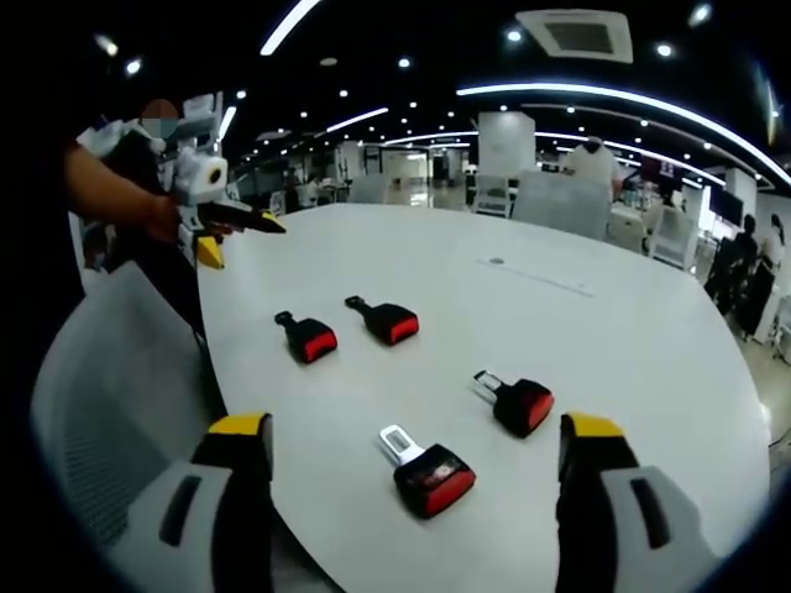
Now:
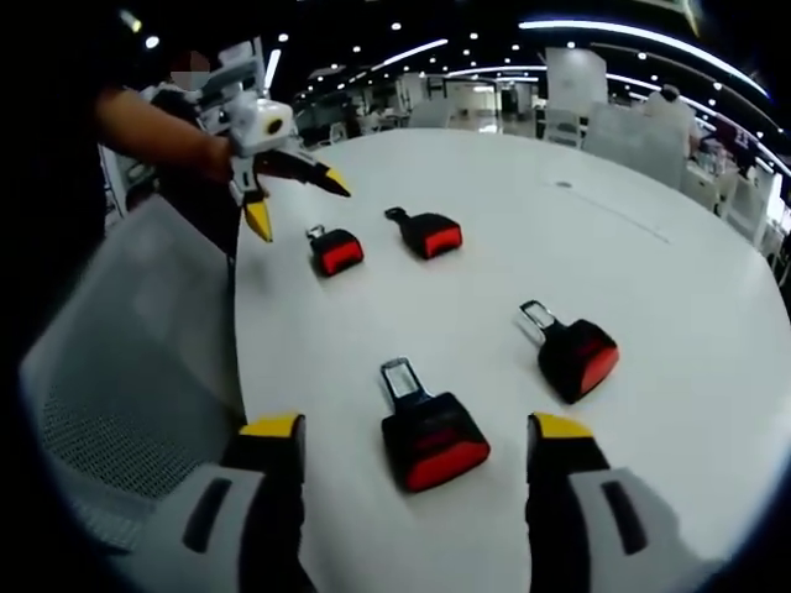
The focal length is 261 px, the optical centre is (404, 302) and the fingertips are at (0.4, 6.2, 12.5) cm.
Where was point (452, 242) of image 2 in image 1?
[411, 330]
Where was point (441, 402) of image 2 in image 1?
[433, 450]
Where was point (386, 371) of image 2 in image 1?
[383, 436]
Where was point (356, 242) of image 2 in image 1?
[331, 333]
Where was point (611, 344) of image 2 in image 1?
[546, 392]
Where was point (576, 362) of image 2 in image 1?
[522, 410]
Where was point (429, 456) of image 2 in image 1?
[436, 487]
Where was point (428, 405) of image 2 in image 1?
[424, 455]
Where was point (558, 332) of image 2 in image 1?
[505, 391]
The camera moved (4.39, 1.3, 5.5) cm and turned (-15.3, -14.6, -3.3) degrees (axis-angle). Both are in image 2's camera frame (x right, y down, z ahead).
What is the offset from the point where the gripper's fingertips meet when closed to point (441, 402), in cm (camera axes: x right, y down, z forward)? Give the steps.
Match in image 1: (433, 450)
Lens distortion: significant, but it mostly cancels in the depth
Corrected for the turn = (433, 450) rotated by (15.3, 14.6, 3.3) degrees = (491, 377)
Disparity in x = 491 - 441 = 50 px
Pixels from centre = 491 - 404 = 87 px
Depth = (focal length * move right - pixels from centre * move ahead) / disparity = (261 * 4.39 - 87 * 5.5) / 50 = (1145.79 - 478.5) / 50 = 667.29 / 50 = 13.3 cm
Right of the camera ~ 2.0 cm
Down from the camera ~ 5.4 cm
Offset = (right, down, depth) - fingertips = (2.0, 5.4, 13.3) - (0.4, 6.2, 12.5) = (1.6, -0.8, 0.8) cm
Is that point where the fingertips would close? maybe
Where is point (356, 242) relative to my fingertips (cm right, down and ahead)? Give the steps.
Match in image 1: (331, 333)
Lens distortion: small
Corrected for the turn = (331, 333) rotated by (15.3, 14.6, 3.3) degrees = (400, 260)
Disparity in x = 400 - 356 = 44 px
Pixels from centre = 400 - 404 = -4 px
Depth = (focal length * move right - pixels from centre * move ahead) / disparity = (261 * 4.39 - (-4) * 5.5) / 44 = (1145.79 - (-22)) / 44 = 1167.79 / 44 = 26.5 cm
Right of the camera ~ -5.1 cm
Down from the camera ~ -6.3 cm
Offset = (right, down, depth) - fingertips = (-5.1, -6.3, 26.5) - (0.4, 6.2, 12.5) = (-5.5, -12.5, 14.0) cm
Is that point where the fingertips would close? no
